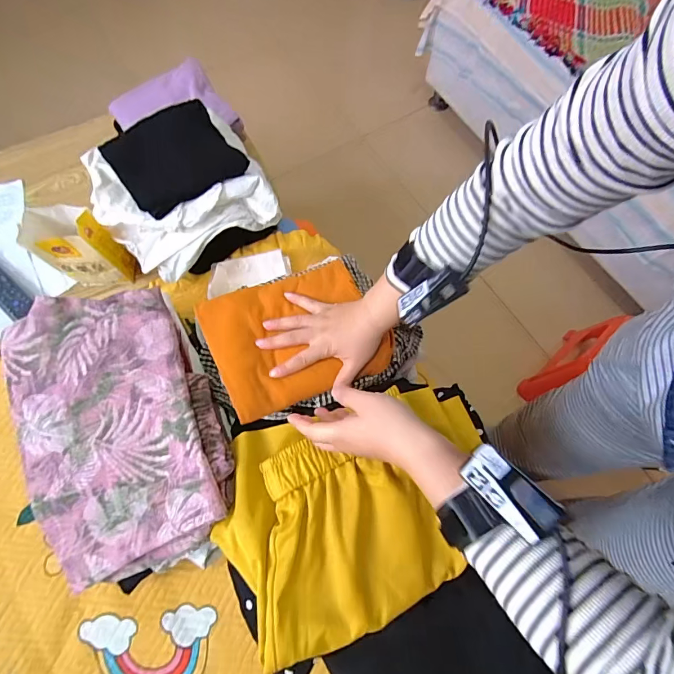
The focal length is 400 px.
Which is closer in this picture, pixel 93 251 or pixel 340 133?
pixel 93 251

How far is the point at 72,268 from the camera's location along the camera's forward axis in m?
0.711

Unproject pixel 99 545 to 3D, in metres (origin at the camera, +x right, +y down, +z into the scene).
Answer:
(-0.275, 0.242, 0.468)

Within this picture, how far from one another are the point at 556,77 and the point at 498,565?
1302mm

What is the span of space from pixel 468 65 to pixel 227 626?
5.135 feet

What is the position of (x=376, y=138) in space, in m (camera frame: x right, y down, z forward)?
(0.151, -0.762, 1.554)

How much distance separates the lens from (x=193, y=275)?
2.440 feet

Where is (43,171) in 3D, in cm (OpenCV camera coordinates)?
(-63.3, -35.6, 87.3)

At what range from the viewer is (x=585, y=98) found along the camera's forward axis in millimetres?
276

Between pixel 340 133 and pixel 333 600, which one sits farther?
pixel 340 133

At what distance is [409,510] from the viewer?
46.3 centimetres

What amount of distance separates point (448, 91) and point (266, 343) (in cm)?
130.9

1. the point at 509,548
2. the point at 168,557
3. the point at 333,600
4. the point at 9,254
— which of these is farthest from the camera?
the point at 9,254

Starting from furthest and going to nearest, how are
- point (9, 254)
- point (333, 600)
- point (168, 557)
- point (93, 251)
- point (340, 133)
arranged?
point (340, 133)
point (9, 254)
point (93, 251)
point (168, 557)
point (333, 600)

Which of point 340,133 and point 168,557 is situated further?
point 340,133

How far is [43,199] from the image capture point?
861 mm

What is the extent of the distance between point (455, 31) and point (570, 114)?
1.274 metres

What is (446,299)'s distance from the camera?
39.8cm

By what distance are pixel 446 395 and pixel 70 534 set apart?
50.0cm

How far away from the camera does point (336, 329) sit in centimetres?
49.3

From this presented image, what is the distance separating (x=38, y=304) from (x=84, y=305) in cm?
5.2

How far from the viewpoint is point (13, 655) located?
0.566 metres

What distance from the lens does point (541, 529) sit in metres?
0.271
